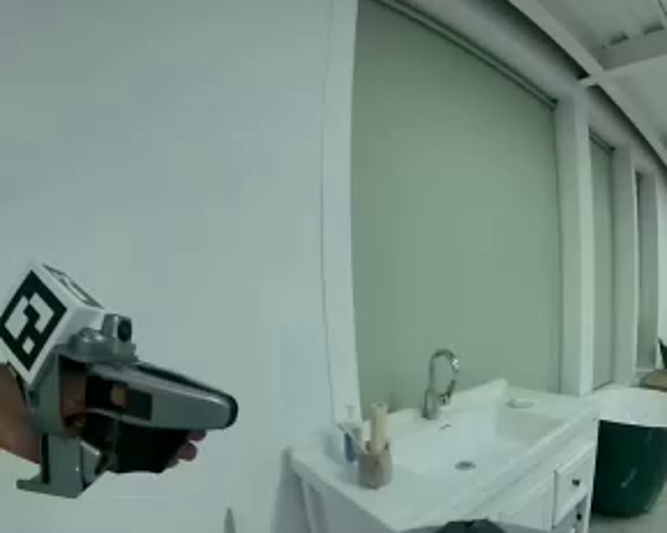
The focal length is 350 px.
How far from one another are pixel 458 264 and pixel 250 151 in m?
0.960

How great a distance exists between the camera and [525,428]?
104.8 centimetres

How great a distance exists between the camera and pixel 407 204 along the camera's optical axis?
1425mm

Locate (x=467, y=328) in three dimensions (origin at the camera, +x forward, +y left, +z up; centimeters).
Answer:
(150.0, -59.8, -27.3)

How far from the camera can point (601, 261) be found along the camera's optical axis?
2.246 metres

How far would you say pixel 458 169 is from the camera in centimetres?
157.9

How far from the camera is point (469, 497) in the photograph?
0.584 m

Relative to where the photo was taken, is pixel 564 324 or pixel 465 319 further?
pixel 564 324

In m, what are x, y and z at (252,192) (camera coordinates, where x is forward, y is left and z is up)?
(1.025, 0.222, 0.201)

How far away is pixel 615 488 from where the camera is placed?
3.425ft

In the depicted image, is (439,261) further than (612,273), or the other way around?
(612,273)

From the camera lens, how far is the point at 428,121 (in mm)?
1526

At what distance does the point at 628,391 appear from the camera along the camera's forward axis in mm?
1696

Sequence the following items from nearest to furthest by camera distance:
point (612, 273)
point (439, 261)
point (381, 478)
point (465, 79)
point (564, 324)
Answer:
point (381, 478) → point (439, 261) → point (465, 79) → point (564, 324) → point (612, 273)

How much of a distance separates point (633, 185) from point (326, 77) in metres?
2.758

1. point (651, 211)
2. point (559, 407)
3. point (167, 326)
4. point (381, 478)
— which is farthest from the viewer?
point (651, 211)

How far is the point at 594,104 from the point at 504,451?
251.7 centimetres

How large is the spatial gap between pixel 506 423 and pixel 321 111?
127.7cm

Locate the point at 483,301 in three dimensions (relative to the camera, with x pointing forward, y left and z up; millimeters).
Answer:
(1568, -704, -148)

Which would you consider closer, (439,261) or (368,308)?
(368,308)

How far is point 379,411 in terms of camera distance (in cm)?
83.0

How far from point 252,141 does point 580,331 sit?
6.558ft

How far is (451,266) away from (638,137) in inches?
107.49
